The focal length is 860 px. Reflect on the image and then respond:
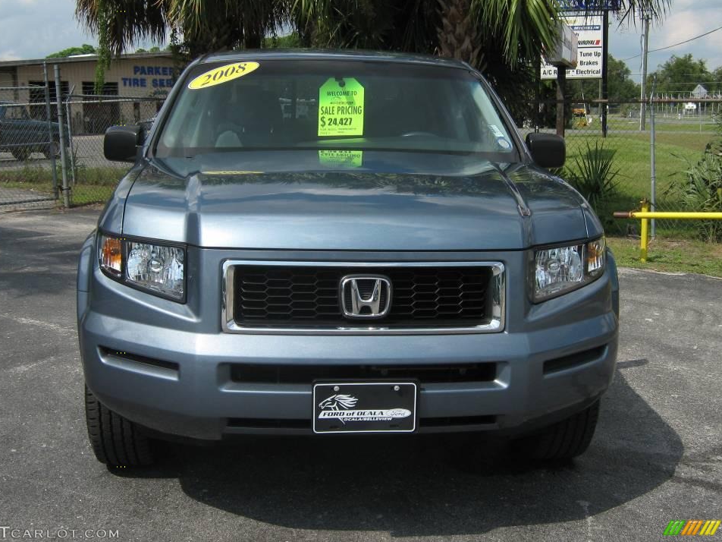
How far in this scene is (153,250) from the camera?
2.99 m

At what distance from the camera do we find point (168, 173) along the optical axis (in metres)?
3.54

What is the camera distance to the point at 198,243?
2860 millimetres

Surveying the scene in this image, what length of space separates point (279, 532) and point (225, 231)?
1098mm

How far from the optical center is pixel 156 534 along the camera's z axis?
3.05 meters

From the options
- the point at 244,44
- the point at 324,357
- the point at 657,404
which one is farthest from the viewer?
the point at 244,44

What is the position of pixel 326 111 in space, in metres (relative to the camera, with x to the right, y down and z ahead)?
(-0.17, -0.79, 4.24)

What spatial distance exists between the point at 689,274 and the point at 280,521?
6.60 meters

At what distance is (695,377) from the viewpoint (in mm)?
5179

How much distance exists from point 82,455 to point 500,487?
1.81m

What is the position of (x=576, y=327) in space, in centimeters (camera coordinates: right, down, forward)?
(76, 20, 306)

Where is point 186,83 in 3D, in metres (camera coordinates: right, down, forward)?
(-0.91, -0.98, 4.48)

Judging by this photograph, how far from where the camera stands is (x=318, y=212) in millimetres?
2906

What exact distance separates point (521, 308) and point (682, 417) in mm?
1981

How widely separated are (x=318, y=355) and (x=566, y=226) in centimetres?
105

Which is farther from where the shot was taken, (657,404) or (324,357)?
(657,404)

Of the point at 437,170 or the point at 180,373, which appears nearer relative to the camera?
the point at 180,373

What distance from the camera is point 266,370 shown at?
9.28ft

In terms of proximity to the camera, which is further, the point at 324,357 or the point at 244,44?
the point at 244,44

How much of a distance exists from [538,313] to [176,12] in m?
10.1

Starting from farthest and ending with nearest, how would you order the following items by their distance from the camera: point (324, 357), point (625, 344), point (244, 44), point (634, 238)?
point (244, 44)
point (634, 238)
point (625, 344)
point (324, 357)

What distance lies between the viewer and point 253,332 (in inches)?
112

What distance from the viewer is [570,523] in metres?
3.20
